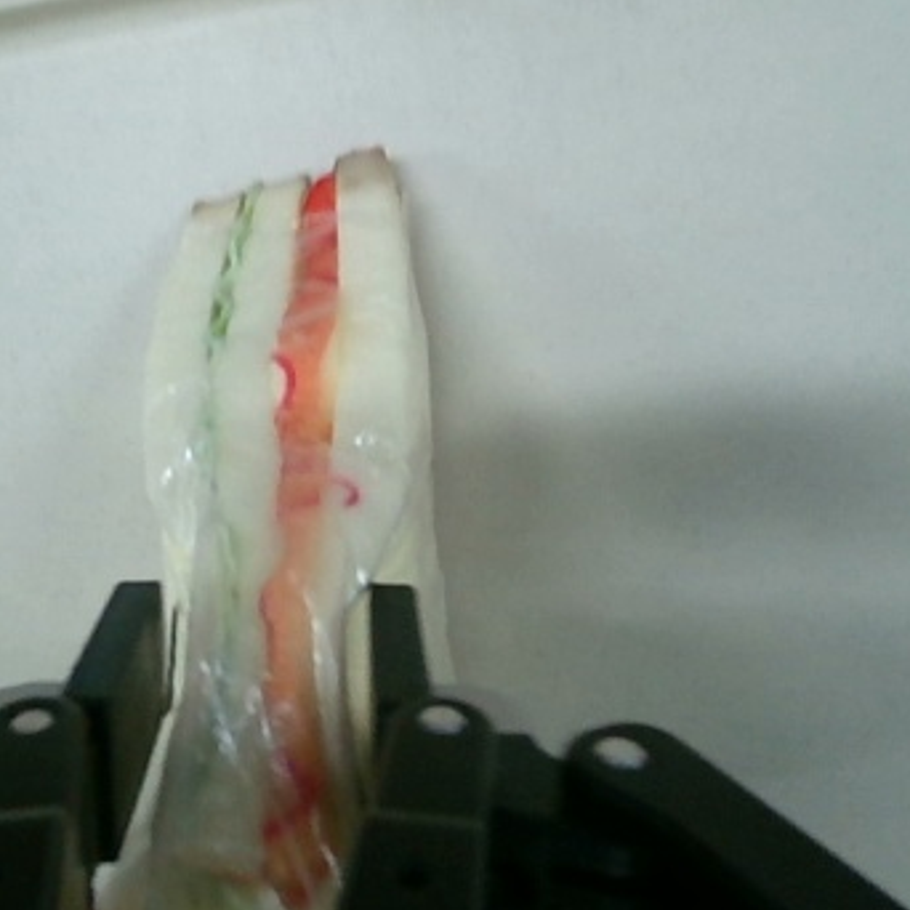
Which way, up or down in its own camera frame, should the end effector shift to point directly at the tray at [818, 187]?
Going by the hand-eye camera, the hand must shift toward the tray at [818, 187] up.
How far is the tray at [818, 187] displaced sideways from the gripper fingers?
The lateral move that lines the hand up with the tray at [818, 187] is 11.2 cm to the right.
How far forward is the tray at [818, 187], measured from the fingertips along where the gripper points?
Moving straight along its axis, the tool tip reaches the level of the tray at [818, 187] after 6.4 cm.
